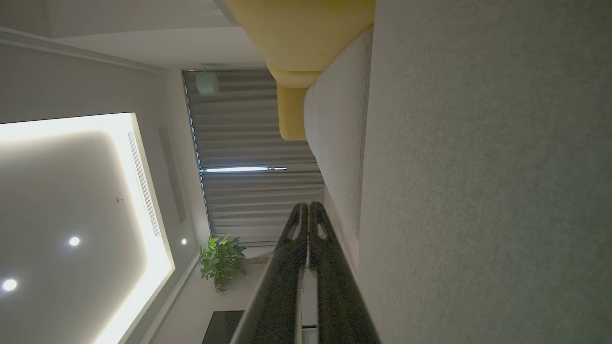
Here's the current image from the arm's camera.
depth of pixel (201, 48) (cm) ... 210.4
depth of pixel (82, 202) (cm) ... 210.3
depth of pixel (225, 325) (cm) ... 277.3
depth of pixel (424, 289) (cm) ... 20.4
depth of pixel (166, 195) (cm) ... 341.0
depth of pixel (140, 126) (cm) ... 284.6
